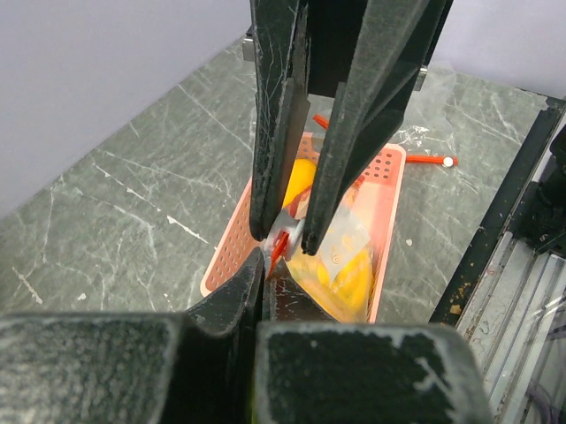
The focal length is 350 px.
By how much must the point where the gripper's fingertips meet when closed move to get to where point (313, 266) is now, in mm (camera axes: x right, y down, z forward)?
(37, 45, 277)

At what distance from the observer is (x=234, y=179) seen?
0.623 m

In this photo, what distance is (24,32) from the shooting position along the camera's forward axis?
1.768 feet

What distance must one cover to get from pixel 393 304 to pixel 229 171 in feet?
1.181

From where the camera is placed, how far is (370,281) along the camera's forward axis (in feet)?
1.416

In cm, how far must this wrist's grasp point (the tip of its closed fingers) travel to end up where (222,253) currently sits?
31.4

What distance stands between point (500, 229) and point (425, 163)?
157 mm

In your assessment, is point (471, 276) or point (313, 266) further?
point (471, 276)

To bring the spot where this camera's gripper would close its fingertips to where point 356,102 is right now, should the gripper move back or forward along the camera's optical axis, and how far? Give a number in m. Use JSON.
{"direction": "back", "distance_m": 0.054}

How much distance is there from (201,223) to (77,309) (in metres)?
0.223

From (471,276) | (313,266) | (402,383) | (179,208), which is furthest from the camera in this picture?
(179,208)

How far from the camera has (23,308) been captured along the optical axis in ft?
1.724

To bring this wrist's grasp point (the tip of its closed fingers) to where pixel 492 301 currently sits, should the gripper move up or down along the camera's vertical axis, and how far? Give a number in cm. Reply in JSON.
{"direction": "down", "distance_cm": 9.6}

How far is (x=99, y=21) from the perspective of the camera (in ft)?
2.025

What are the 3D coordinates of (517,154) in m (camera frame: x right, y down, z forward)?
(0.401, -0.103, 0.583)

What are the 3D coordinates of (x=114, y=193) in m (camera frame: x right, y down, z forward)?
(-0.311, -0.040, 0.640)

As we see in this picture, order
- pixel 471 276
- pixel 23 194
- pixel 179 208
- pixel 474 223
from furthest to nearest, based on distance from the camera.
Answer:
pixel 23 194 → pixel 179 208 → pixel 474 223 → pixel 471 276

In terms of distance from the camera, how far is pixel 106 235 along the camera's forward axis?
1.925 ft

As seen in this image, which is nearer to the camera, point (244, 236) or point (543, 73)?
point (244, 236)

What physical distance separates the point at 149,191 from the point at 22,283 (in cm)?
24.8

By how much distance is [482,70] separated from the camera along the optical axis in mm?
733

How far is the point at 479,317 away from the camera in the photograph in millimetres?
440

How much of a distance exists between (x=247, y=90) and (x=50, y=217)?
0.468 metres

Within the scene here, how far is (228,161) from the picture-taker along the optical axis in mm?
651

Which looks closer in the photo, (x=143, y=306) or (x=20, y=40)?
(x=143, y=306)

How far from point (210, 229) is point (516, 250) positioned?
1.505 ft

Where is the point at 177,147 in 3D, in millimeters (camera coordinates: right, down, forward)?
(-209, -135, 690)
